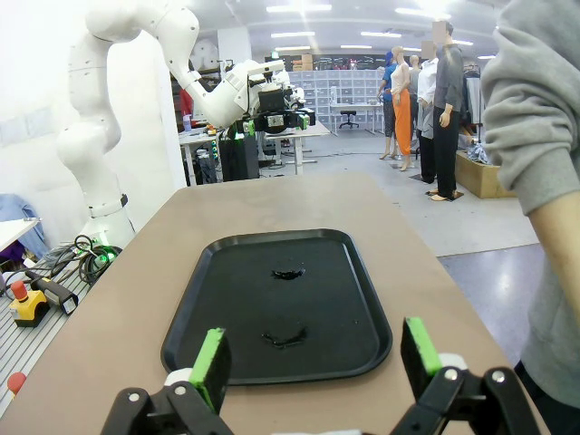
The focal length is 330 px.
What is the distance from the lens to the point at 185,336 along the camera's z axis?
378 millimetres

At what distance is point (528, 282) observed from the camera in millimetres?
1692

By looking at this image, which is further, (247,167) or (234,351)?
(247,167)

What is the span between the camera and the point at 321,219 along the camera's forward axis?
67.6 centimetres

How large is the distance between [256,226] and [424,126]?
3.26 meters

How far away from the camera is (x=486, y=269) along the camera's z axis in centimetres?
187.8

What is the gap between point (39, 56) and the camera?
1441 mm

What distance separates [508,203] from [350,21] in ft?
13.73

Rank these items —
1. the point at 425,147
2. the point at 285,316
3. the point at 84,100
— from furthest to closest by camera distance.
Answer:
the point at 425,147, the point at 84,100, the point at 285,316

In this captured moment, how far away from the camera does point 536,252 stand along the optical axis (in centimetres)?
199.0

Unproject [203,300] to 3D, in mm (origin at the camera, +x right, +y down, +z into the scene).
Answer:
(-125, 107, 446)

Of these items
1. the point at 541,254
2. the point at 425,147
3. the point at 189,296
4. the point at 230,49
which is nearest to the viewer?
the point at 189,296

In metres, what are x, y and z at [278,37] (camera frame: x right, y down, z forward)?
(-0.203, -3.336, 5.059)

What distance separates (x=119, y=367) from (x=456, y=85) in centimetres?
321.0

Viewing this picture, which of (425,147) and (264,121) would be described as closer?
(264,121)

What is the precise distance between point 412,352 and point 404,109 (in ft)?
14.01

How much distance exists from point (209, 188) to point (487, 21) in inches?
228.98

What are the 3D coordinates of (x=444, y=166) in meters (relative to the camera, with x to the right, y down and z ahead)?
(1.549, -0.602, 2.960)

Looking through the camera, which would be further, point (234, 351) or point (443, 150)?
point (443, 150)

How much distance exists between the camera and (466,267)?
1.93 m

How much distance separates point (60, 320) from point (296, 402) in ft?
1.96

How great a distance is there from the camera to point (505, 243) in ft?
7.08

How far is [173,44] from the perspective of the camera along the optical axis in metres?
0.65
